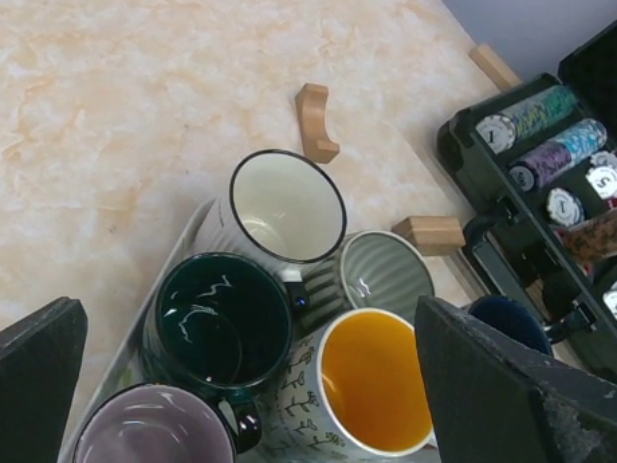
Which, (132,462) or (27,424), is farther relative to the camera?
(132,462)

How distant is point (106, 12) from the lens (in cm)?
52.6

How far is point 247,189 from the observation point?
0.422 meters

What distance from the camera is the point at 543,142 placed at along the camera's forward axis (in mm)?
638

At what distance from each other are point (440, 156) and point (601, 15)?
0.907 feet

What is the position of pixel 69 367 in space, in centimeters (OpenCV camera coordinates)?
(-5.6, 3.2, 13.0)

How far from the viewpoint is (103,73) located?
1.627 feet

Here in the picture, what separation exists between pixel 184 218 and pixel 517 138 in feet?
1.174

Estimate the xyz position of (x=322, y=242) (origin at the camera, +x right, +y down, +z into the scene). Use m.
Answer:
(0.009, 0.008, 0.418)

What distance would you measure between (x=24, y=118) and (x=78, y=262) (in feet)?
0.425

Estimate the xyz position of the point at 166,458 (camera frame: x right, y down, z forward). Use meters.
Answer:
(-0.094, 0.151, 0.375)

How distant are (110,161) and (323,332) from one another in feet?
0.794

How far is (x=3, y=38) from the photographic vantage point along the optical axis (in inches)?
18.29

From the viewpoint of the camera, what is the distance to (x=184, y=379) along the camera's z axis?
330 millimetres

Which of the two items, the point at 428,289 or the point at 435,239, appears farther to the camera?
the point at 435,239

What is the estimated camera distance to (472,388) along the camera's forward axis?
11.4 cm

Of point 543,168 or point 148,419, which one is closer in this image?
point 148,419

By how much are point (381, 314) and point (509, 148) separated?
327 millimetres

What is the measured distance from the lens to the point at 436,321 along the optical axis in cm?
13.6

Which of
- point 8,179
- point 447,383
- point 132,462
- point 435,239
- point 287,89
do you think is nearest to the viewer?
point 447,383

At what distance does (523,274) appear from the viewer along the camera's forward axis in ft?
1.940

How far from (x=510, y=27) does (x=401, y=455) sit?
655 millimetres

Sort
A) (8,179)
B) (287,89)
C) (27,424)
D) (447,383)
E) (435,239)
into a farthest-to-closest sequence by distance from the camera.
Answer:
(287,89)
(435,239)
(8,179)
(447,383)
(27,424)
